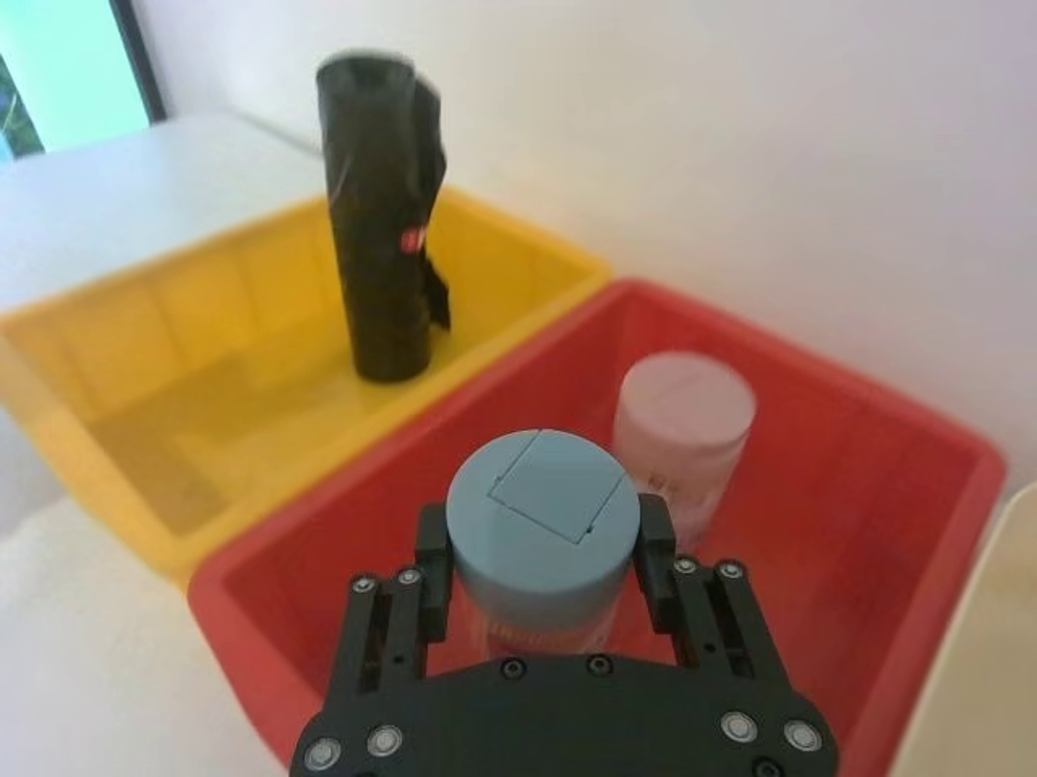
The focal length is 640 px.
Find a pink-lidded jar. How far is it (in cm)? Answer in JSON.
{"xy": [684, 420], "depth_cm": 22.8}
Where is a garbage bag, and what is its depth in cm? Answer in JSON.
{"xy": [379, 245], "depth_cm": 29.6}
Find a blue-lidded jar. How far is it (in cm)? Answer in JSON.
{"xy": [538, 515], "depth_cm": 16.0}
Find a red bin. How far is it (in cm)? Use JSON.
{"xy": [843, 484], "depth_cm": 28.3}
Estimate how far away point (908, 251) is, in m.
0.293
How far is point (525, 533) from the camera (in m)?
0.157
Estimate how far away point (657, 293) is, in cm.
31.0
